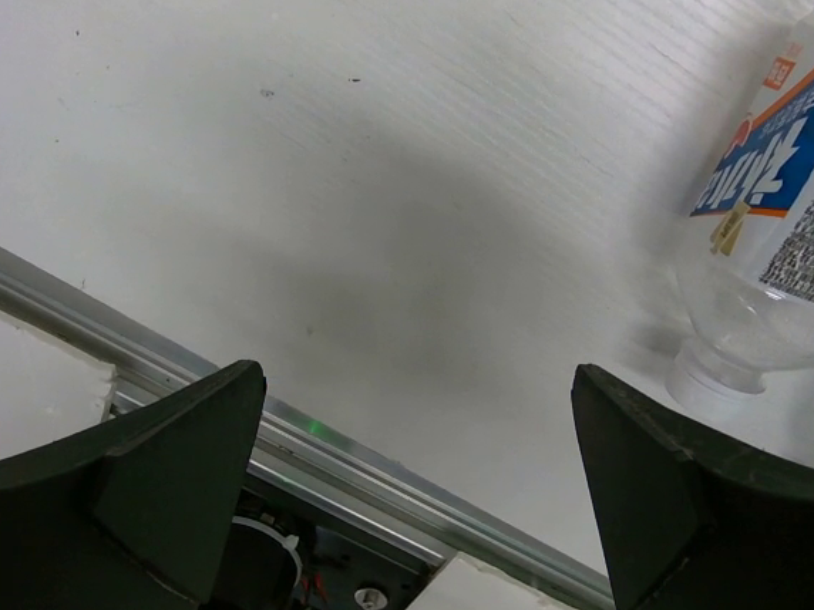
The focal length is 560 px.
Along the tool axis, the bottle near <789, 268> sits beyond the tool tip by 1.1 in.
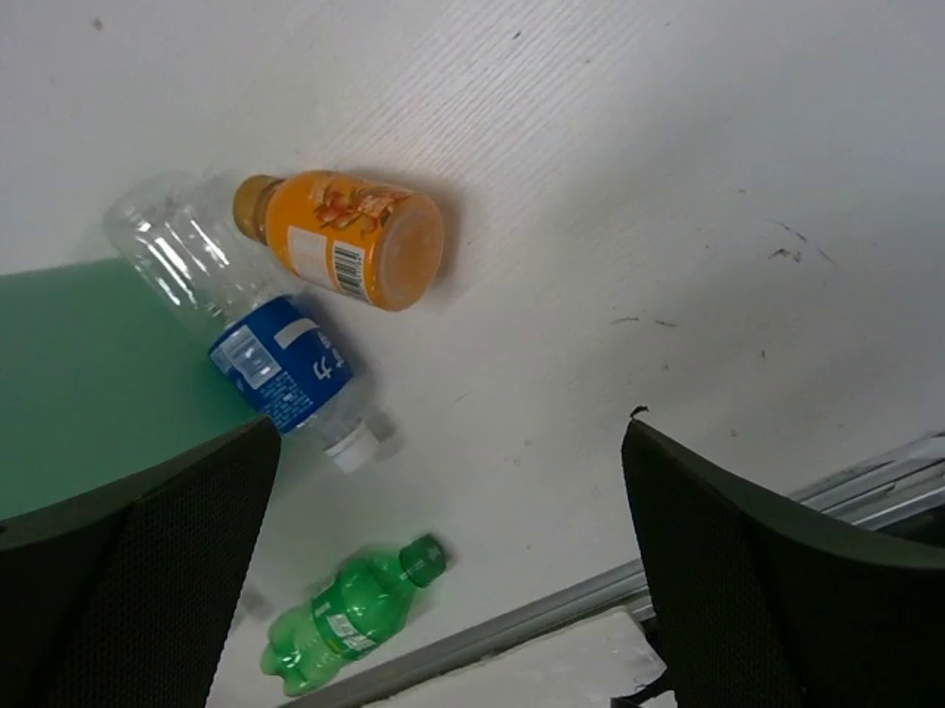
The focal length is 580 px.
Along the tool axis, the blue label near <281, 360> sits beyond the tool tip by 5.0 in.
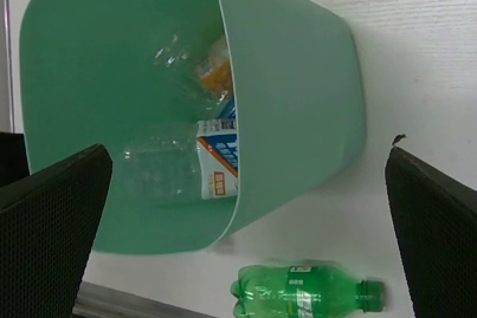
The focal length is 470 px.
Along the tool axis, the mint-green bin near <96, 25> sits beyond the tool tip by 8.6 in.
